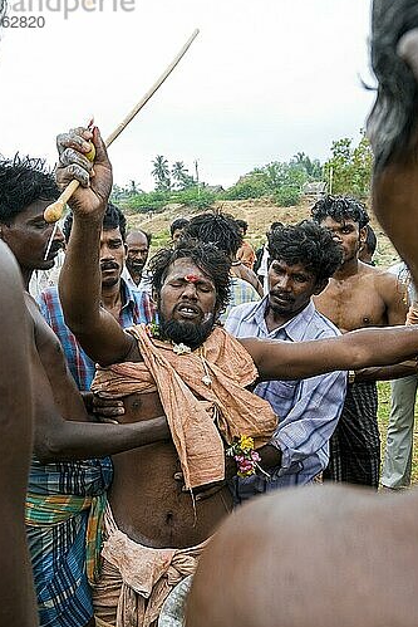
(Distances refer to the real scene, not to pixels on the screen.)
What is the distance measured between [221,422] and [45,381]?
0.75 metres

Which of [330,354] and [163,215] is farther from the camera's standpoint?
[163,215]

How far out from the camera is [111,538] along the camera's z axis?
2.75 meters

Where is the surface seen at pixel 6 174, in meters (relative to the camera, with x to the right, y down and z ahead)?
(-0.92, -0.63, 3.54)

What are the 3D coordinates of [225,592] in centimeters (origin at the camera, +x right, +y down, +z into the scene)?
(1, 24, 66)

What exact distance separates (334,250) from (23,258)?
159 centimetres

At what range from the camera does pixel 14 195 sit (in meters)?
3.44

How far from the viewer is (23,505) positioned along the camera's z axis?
0.96 meters

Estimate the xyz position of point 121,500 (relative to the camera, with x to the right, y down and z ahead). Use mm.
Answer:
(-325, 692, 2840)

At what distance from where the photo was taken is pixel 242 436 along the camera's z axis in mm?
2909

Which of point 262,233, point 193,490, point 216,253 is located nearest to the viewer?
point 193,490

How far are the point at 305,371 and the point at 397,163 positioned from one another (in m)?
2.32

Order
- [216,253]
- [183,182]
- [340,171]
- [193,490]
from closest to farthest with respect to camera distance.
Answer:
[193,490]
[216,253]
[340,171]
[183,182]

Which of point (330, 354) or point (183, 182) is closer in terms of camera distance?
point (330, 354)

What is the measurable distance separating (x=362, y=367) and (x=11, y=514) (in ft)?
7.64

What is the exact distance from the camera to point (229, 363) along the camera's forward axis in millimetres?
3005

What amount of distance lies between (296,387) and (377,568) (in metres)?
2.82

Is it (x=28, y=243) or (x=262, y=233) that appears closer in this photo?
(x=28, y=243)

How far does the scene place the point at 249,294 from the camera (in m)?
6.20

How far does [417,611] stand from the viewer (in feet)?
1.92

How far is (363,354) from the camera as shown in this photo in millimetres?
3053

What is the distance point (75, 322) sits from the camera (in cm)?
274

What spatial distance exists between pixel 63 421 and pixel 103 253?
1391 mm
